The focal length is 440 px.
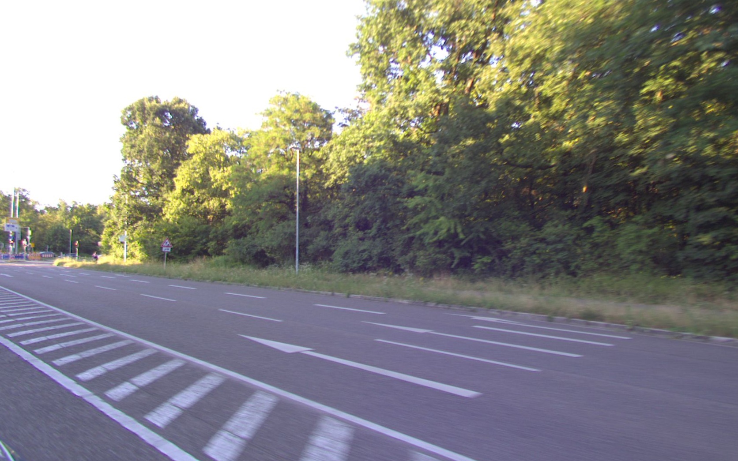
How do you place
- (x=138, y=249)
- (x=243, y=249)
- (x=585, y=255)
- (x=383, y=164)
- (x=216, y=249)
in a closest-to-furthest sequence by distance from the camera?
(x=585, y=255) < (x=383, y=164) < (x=243, y=249) < (x=216, y=249) < (x=138, y=249)

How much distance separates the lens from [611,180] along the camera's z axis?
19518 millimetres

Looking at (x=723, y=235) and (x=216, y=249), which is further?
(x=216, y=249)

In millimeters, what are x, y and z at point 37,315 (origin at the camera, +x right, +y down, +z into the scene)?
(-7714, 1922, 10043)

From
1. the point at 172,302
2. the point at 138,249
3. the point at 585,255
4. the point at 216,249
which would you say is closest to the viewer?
the point at 172,302

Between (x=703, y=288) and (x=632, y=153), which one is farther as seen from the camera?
(x=632, y=153)

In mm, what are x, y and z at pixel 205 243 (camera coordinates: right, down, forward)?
(-17489, 1371, 46657)

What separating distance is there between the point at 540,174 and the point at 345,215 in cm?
1235

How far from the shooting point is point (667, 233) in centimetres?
1762

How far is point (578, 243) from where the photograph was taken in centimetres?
1932

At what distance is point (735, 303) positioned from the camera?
13.8m

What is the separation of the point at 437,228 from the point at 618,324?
35.0 ft

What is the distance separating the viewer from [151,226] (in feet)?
174

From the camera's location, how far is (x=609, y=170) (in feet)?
70.4

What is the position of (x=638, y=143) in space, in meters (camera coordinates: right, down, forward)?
(11.66, -3.67, 19.37)

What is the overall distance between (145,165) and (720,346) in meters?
55.9

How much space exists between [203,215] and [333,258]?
85.4 feet

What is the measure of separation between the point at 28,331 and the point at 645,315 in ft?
43.7

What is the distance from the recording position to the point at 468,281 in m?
20.7

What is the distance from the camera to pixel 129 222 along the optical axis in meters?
53.1

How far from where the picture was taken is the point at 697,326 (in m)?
9.96

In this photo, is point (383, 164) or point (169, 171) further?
point (169, 171)

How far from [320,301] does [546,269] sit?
9677mm
